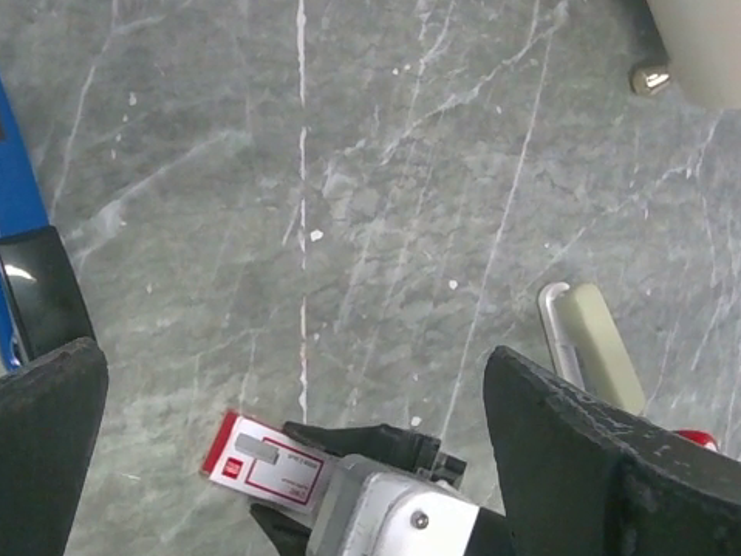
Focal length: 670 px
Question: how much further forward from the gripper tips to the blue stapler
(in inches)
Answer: 2.9 inches

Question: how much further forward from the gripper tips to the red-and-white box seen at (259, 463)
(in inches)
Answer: 2.7 inches

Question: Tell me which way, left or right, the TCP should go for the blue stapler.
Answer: Left

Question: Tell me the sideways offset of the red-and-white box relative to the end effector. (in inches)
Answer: 1.1 inches left

